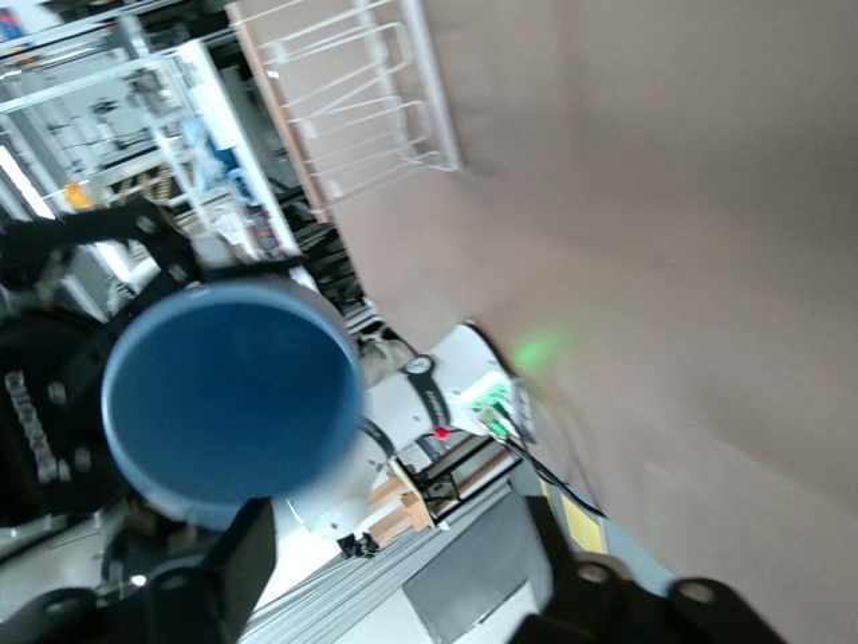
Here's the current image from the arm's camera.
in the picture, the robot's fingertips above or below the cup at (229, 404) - below
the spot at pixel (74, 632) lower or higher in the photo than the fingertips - lower
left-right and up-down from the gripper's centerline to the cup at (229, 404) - left 7.0 cm and up 2.2 cm
